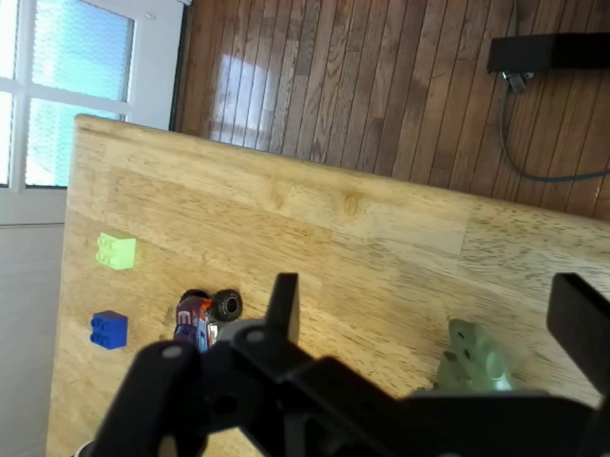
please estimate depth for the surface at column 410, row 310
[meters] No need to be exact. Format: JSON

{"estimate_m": 0.32}

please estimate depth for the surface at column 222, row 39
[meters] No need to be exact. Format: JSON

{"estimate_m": 1.70}

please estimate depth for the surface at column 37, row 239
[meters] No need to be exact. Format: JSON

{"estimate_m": 1.57}

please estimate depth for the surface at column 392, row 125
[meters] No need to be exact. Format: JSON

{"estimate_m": 1.32}

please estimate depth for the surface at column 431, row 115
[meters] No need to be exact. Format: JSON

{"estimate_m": 1.25}

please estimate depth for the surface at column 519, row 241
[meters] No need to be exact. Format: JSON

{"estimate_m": 0.27}

